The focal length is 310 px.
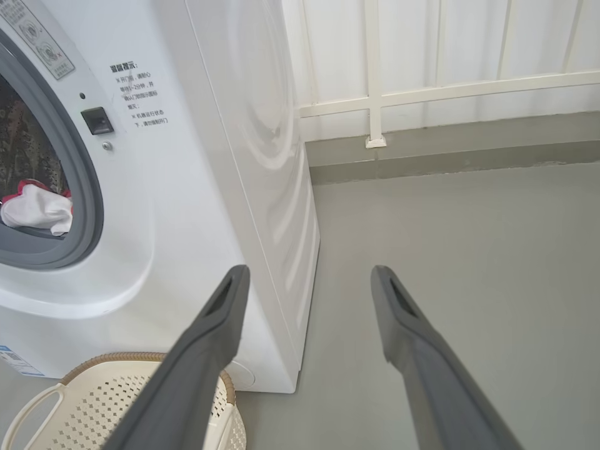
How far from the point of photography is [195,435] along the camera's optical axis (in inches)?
2.34

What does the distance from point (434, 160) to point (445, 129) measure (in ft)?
0.87

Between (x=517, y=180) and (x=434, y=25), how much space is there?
22.40 inches

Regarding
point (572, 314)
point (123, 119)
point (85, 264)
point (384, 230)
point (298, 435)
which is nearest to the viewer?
point (123, 119)

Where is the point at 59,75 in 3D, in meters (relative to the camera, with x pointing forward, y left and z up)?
(0.258, 0.202, 0.125)

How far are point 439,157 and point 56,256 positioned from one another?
1.06 metres

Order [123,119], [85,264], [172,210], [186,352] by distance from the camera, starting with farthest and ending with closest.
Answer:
[85,264], [172,210], [123,119], [186,352]

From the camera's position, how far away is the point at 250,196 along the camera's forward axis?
13.78 inches

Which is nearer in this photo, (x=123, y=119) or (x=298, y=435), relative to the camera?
(x=123, y=119)

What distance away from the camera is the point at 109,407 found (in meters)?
0.49

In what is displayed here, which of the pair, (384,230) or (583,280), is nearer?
(583,280)

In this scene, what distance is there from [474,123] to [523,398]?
109.3 centimetres

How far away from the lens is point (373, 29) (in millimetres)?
992

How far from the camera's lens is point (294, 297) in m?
0.52

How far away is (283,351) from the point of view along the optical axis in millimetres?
439

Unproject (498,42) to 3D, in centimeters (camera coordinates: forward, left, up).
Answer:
(102.7, -64.8, 59.9)

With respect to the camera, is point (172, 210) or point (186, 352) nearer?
point (186, 352)

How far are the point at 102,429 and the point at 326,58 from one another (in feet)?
3.98

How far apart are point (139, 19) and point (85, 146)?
0.14m

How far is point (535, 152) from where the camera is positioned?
3.249ft

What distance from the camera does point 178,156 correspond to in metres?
0.26

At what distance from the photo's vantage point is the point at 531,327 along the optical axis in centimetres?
53.5

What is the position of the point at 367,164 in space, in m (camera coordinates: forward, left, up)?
(1.103, -0.234, 0.211)
